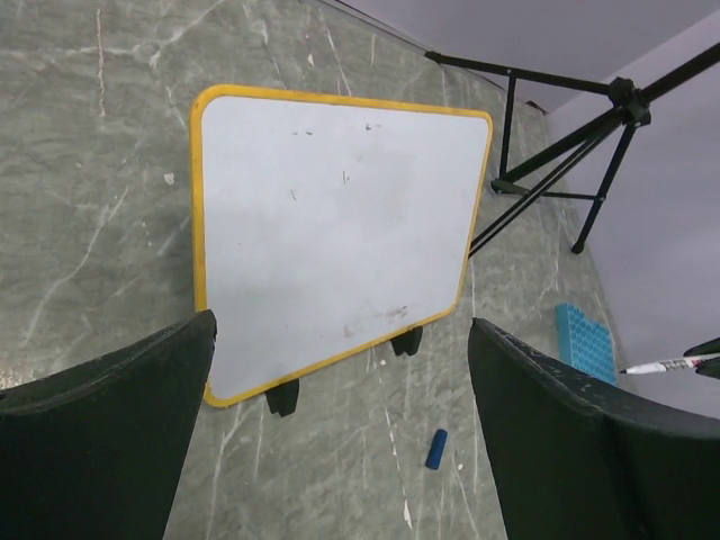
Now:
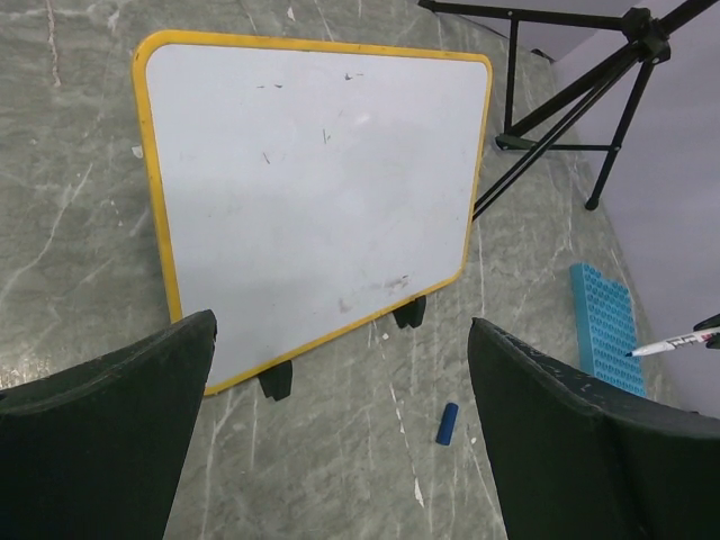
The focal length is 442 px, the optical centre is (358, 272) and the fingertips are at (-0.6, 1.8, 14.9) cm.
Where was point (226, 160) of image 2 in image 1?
[259, 195]
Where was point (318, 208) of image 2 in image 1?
[333, 241]
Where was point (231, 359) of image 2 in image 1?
[243, 375]
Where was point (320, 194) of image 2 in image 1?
[335, 228]
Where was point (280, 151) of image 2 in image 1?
[305, 189]
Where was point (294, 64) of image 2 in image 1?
[323, 115]
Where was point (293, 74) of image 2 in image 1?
[322, 124]
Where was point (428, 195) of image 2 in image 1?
[429, 233]
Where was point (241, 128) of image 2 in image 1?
[274, 168]
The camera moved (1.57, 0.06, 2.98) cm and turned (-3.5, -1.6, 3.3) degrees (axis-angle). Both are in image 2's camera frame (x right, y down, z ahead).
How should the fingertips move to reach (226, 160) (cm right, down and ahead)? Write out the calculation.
In image 1: (259, 195)
Lens distortion: small
Corrected for the turn = (259, 195) rotated by (3.5, 1.6, -3.3) degrees = (266, 173)
Shift in x = 266 - 226 = 40 px
Pixels from centre = 266 - 358 = -92 px
Depth = (focal length · move right - pixels from centre · move ahead) / shift = (442 · 1.57 - (-92) · 2.98) / 40 = (693.94 - (-274.16)) / 40 = 968.1 / 40 = 24.2 cm
Right of the camera = (x - centre x) · depth / focal length = (226 - 358) · 24.2 / 442 = -7.2 cm
Down from the camera = (y - centre y) · depth / focal length = (160 - 272) · 24.2 / 442 = -6.1 cm
Offset = (right, down, depth) - fingertips = (-7.2, -6.1, 24.2) - (-0.6, 1.8, 14.9) = (-6.6, -7.9, 9.3) cm
Is that point where the fingertips would close? no
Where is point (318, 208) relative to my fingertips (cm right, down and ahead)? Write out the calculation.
In image 1: (333, 241)
Lens distortion: small
Corrected for the turn = (333, 241) rotated by (3.5, 1.6, -3.3) degrees = (343, 215)
Shift in x = 343 - 318 = 25 px
Pixels from centre = 343 - 358 = -15 px
Depth = (focal length · move right - pixels from centre · move ahead) / shift = (442 · 1.57 - (-15) · 2.98) / 25 = (693.94 - (-44.7)) / 25 = 738.64 / 25 = 29.5 cm
Right of the camera = (x - centre x) · depth / focal length = (318 - 358) · 29.5 / 442 = -2.7 cm
Down from the camera = (y - centre y) · depth / focal length = (208 - 272) · 29.5 / 442 = -4.3 cm
Offset = (right, down, depth) - fingertips = (-2.7, -4.3, 29.5) - (-0.6, 1.8, 14.9) = (-2.1, -6.1, 14.6) cm
Is that point where the fingertips would close? no
